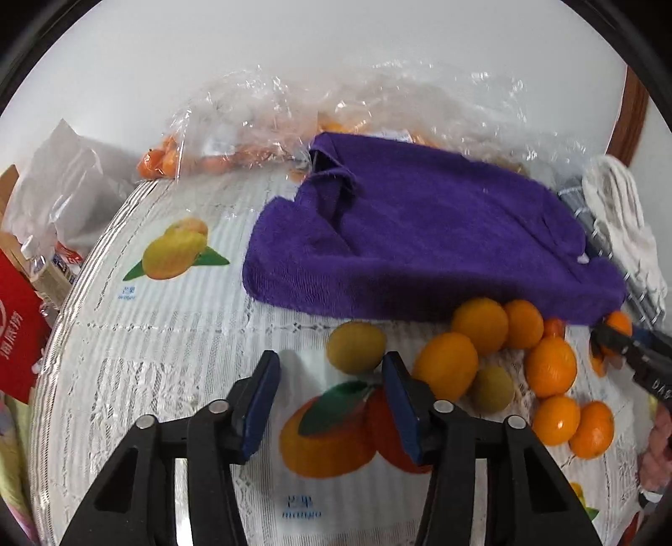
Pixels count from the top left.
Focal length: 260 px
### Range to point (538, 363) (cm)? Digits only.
11.1

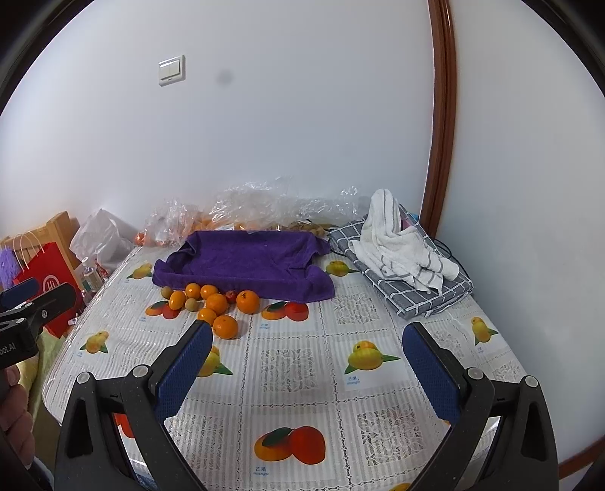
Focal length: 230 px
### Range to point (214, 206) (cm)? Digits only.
64.8

